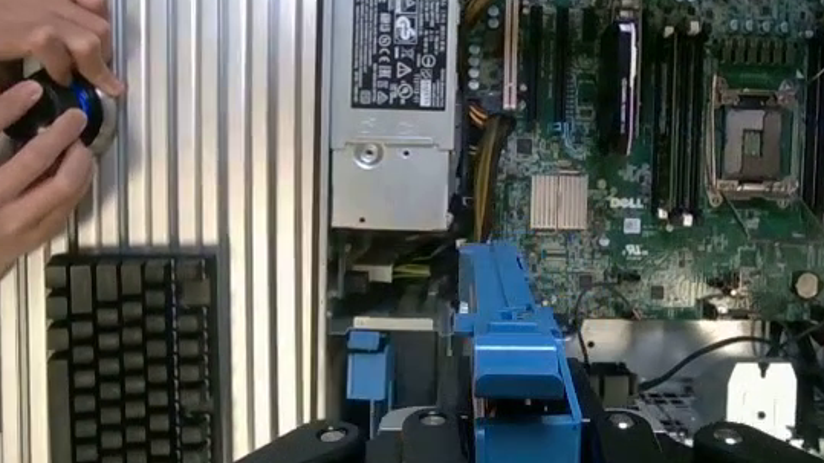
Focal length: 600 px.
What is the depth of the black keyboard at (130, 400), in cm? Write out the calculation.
Physical size: about 12.2 cm
Edges: (50, 402), (213, 399)
Size in pixels = sqrt((213 - 50)^2 + (402 - 399)^2) = 163 px
Distance from the camera = focal length * physical size / size in pixels = 600 * 12.2 / 163 = 44.9 cm
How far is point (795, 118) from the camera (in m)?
0.479
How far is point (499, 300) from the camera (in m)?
0.165
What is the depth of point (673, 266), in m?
0.482
